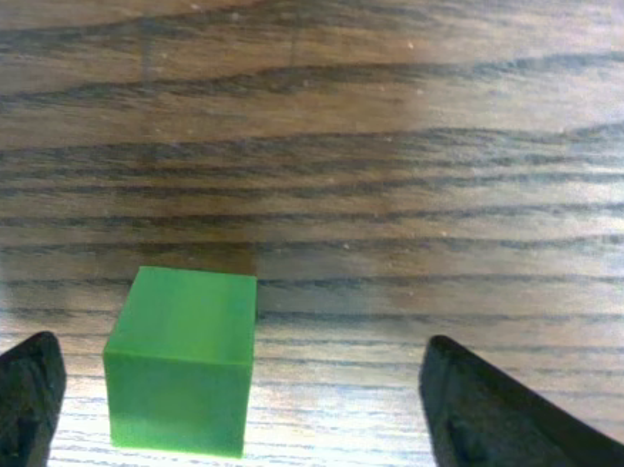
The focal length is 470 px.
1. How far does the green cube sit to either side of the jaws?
The lateral offset of the green cube from the gripper fingertips is 11 millimetres to the left.
